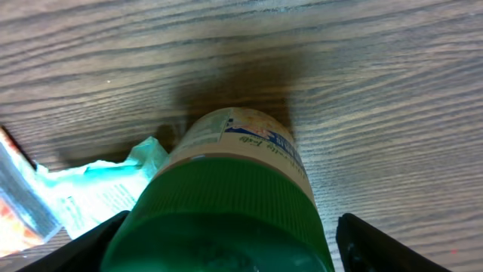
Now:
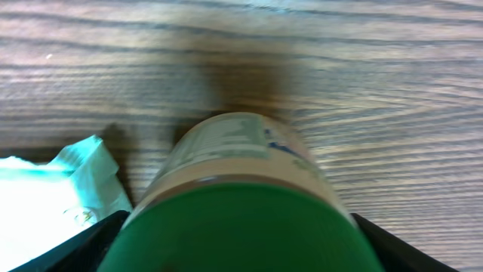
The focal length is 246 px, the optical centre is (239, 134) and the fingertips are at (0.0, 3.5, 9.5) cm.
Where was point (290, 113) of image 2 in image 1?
[304, 93]
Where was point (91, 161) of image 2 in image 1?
[153, 155]
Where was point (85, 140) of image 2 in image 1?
[145, 141]
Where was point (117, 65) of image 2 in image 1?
[158, 79]
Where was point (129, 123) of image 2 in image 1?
[174, 123]
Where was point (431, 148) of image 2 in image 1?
[439, 103]
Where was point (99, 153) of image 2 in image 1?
[157, 149]
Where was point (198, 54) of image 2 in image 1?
[219, 58]
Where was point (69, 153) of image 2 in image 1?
[136, 152]
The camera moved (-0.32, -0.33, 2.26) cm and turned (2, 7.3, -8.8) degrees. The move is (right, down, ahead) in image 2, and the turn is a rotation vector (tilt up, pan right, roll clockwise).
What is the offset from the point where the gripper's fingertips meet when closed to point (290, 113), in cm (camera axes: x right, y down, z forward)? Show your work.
In image 1: (304, 93)
Lens distortion: small
With the camera's turn undone = (304, 93) rotated by (-2, -7.3, 8.8) degrees = (276, 110)
Disparity in x = 276 - 290 = -14 px
Pixels from centre = 276 - 239 = 37 px
Depth = (focal length * move right - pixels from centre * move ahead) / disparity = (246 * (-0.32) - 37 * 2.26) / (-14) = (-78.72 - 83.62) / (-14) = -162.34 / (-14) = 11.6 cm
Right of the camera = (x - centre x) * depth / focal length = (290 - 239) * 11.6 / 246 = 2.4 cm
Down from the camera = (y - centre y) * depth / focal length = (113 - 134) * 11.6 / 246 = -1.0 cm
Offset = (right, down, depth) - fingertips = (2.4, -1.0, 11.6) - (0.0, 3.5, 9.5) = (2.4, -4.5, 2.1) cm
Would the fingertips close on that exact spot? no
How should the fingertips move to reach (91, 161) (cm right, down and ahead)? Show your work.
In image 1: (153, 155)
Lens distortion: small
With the camera's turn undone = (153, 155) rotated by (-2, -7.3, 8.8) degrees = (113, 148)
Disparity in x = 113 - 91 = 22 px
Pixels from centre = 113 - 239 = -126 px
Depth = (focal length * move right - pixels from centre * move ahead) / disparity = (246 * (-0.32) - (-126) * 2.26) / 22 = (-78.72 - (-284.76)) / 22 = 206.04 / 22 = 9.4 cm
Right of the camera = (x - centre x) * depth / focal length = (91 - 239) * 9.4 / 246 = -5.7 cm
Down from the camera = (y - centre y) * depth / focal length = (161 - 134) * 9.4 / 246 = 1.0 cm
Offset = (right, down, depth) - fingertips = (-5.7, 1.0, 9.4) - (0.0, 3.5, 9.5) = (-5.7, -2.5, -0.1) cm
Would the fingertips close on that exact spot? no
